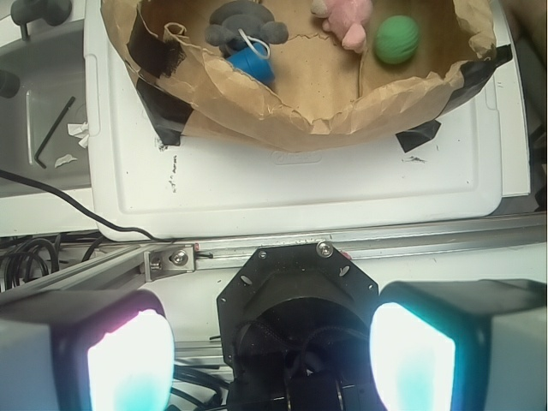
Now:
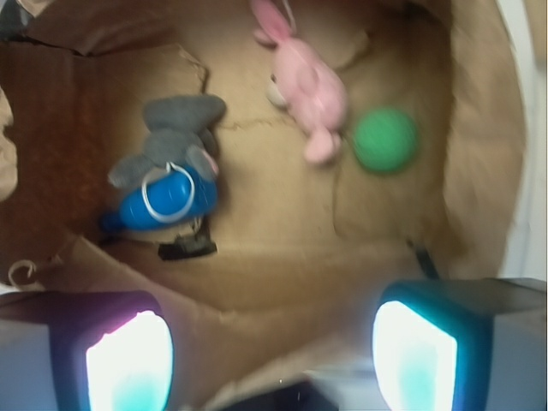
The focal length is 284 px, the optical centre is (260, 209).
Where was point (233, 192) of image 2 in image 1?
[278, 86]
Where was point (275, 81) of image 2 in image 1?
[317, 0]
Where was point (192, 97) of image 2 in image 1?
[256, 6]
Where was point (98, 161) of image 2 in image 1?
hidden
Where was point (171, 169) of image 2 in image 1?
[249, 40]
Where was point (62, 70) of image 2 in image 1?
out of view
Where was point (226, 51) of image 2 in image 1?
out of view
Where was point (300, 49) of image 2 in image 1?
out of view
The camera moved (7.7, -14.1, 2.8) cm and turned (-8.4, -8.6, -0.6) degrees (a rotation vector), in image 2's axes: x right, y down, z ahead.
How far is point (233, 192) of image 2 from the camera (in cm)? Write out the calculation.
Same point in image 1: (278, 86)
Lens distortion: small
With the camera's turn undone = (278, 86) rotated by (8.4, 8.6, 0.6) degrees = (327, 30)
Shift in y = 30 - 192 = -162 px
Pixels from centre = 30 - 209 = -179 px
Depth = (focal length * move down - pixels from centre * move ahead) / shift = (284 * (-14.1) - (-179) * 2.8) / (-162) = (-4004.4 - (-501.2)) / (-162) = -3503.2 / (-162) = 21.6 cm
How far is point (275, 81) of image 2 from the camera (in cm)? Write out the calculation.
Same point in image 1: (317, 0)
Lens distortion: too large to triangulate
Depth by eye ~ 17.4 cm
